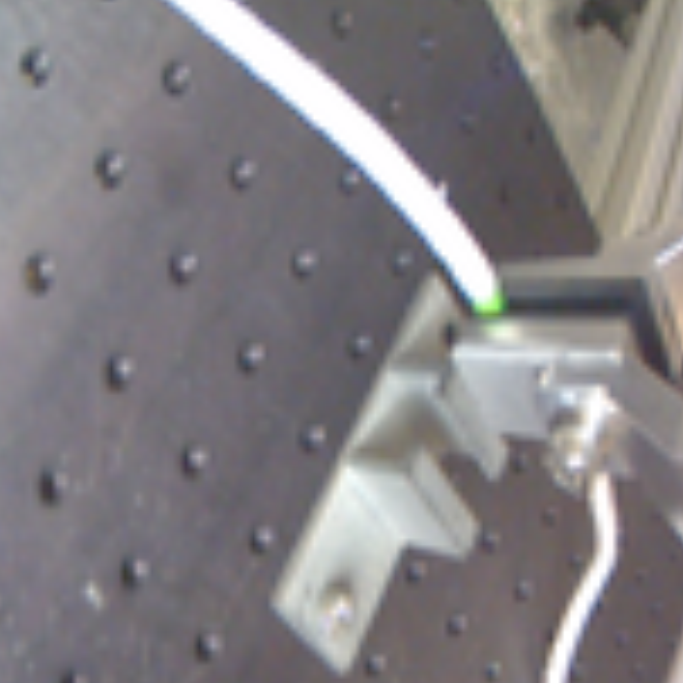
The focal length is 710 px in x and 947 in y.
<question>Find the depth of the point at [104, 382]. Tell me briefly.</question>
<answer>Somewhere near 15 centimeters.</answer>
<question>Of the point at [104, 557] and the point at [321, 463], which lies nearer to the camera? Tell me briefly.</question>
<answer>the point at [104, 557]</answer>
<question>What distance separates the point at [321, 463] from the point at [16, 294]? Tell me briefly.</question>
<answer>Approximately 9 centimeters.</answer>
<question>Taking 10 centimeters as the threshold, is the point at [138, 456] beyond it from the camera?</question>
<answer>Yes.</answer>
